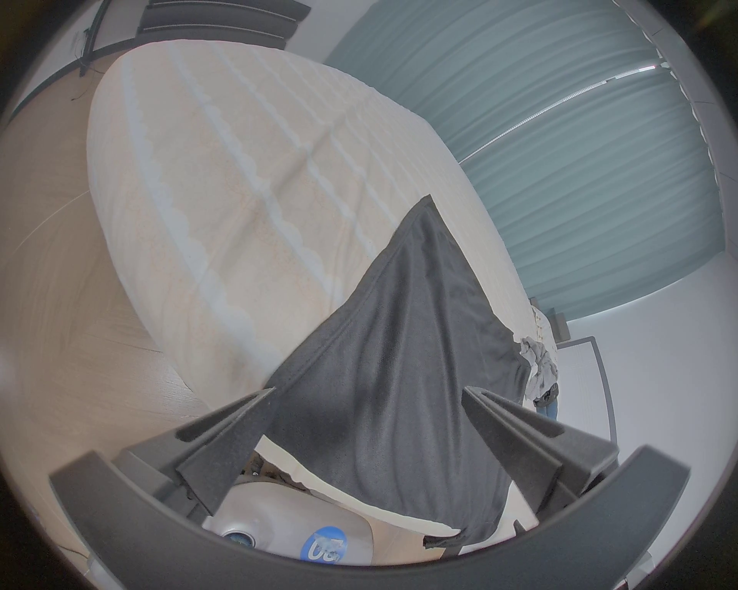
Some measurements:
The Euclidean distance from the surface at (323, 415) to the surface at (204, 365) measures 8.4 centimetres.
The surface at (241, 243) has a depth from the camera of 12.3 centimetres.
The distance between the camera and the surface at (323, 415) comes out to 12.0 centimetres.
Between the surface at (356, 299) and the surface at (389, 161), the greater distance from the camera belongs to the surface at (389, 161).
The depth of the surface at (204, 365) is 9.7 centimetres.
